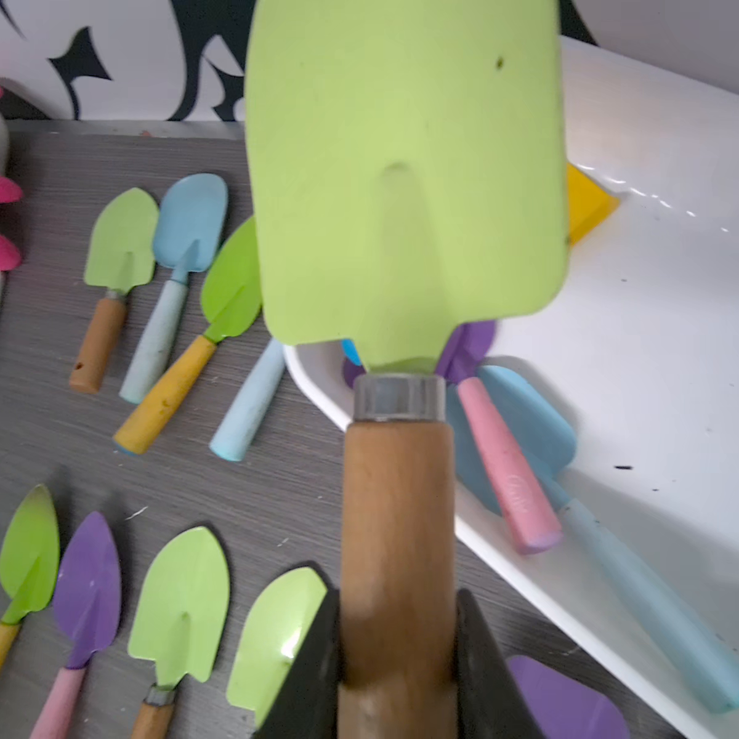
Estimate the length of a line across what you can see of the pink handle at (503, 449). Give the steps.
Actual span ≈ 10.0 cm
Endpoints: (475, 377), (543, 550)
Span in pixels = sqrt((543 - 475)^2 + (550 - 377)^2) = 186 px
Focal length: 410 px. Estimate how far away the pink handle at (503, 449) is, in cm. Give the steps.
Depth = focal length * actual span / span in pixels = 410 * 10.0 / 186 = 22.0 cm
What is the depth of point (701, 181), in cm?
24.3
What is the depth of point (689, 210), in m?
0.259
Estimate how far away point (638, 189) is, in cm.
27.0
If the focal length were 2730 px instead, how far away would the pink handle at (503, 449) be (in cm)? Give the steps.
Depth = focal length * actual span / span in pixels = 2730 * 10.0 / 186 = 146.8 cm
